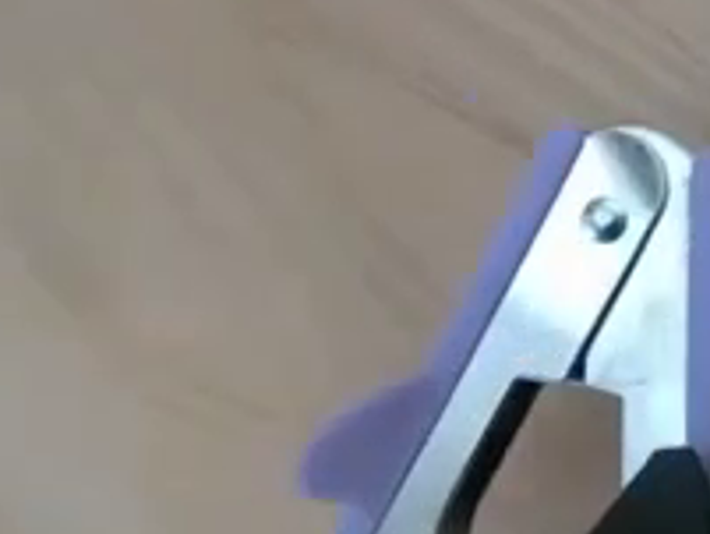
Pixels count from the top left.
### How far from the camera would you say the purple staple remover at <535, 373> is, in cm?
11.2 centimeters

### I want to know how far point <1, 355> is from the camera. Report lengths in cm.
20.1 centimeters

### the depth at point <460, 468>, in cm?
11.4 centimeters

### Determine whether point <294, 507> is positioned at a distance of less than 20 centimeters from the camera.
yes

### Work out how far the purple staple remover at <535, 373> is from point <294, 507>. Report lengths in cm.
6.8 centimeters

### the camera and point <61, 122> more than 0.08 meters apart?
yes

